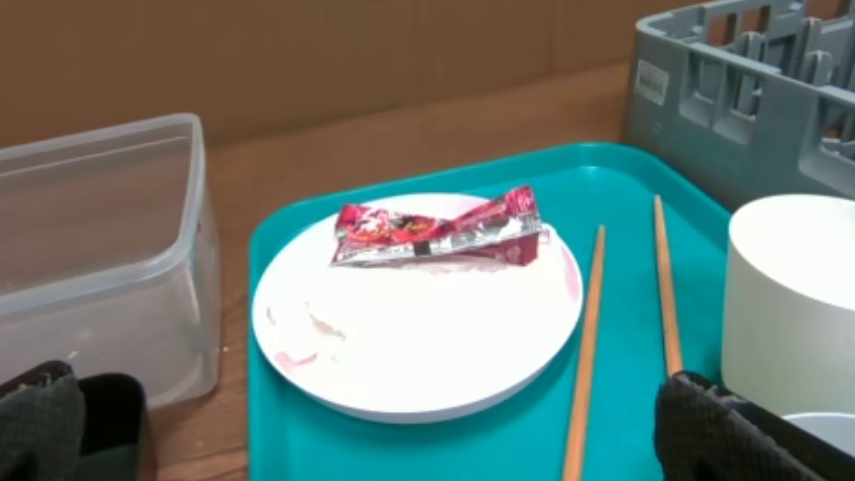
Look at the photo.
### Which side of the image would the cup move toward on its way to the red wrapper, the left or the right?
left

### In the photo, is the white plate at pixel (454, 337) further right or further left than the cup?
left

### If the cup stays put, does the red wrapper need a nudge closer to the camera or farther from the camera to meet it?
closer

